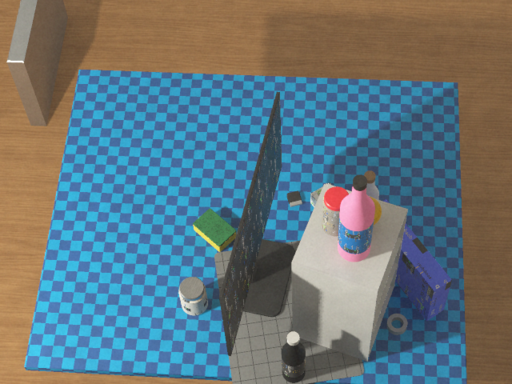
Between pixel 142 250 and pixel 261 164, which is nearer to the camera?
pixel 261 164

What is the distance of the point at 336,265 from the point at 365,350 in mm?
372

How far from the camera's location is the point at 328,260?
2.53 meters

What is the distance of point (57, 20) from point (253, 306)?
6.217ft

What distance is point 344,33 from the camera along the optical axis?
14.544ft

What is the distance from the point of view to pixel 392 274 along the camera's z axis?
2812 mm

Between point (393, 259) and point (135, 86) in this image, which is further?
point (135, 86)

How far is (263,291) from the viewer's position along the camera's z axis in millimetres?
2947

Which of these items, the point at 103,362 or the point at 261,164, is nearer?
the point at 261,164

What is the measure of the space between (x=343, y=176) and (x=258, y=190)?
53.6cm

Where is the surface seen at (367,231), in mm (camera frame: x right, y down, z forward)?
(245, 87, 2412)

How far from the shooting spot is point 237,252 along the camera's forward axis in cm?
252.1

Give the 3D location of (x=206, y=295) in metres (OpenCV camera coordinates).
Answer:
(-0.131, 0.272, 2.885)

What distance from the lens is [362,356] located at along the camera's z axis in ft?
9.29

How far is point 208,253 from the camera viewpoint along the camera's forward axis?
9.924 feet

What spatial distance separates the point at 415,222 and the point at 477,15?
168.0 cm

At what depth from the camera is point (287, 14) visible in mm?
4493
